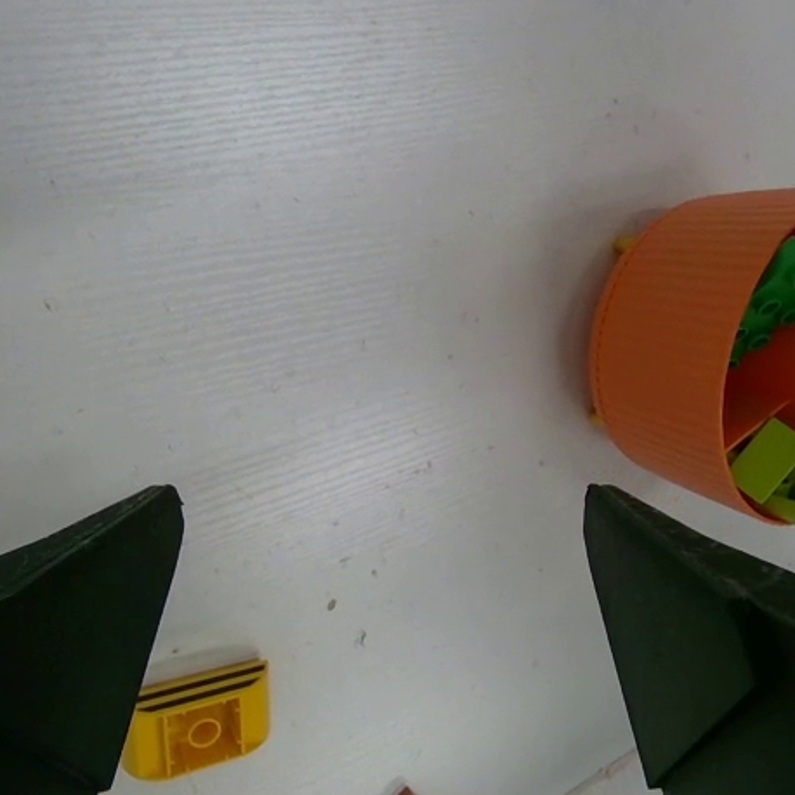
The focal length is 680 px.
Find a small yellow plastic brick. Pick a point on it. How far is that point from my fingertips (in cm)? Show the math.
Where the fingertips would meet: pixel (377, 500), depth ≈ 14.9 cm
Small yellow plastic brick: pixel (197, 721), depth ≈ 27.4 cm
Forward = object depth - fingertip depth = 27.4 - 14.9 = 12.5 cm
Right of the fingertips ≈ -7.8 cm
Down from the fingertips ≈ 10.3 cm
Straight-line distance = √(forward² + right² + down²) = √(12.5² + (-7.8)² + 10.3²) = 18.0 cm
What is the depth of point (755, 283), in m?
0.254
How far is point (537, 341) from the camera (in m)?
0.333
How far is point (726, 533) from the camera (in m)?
0.449
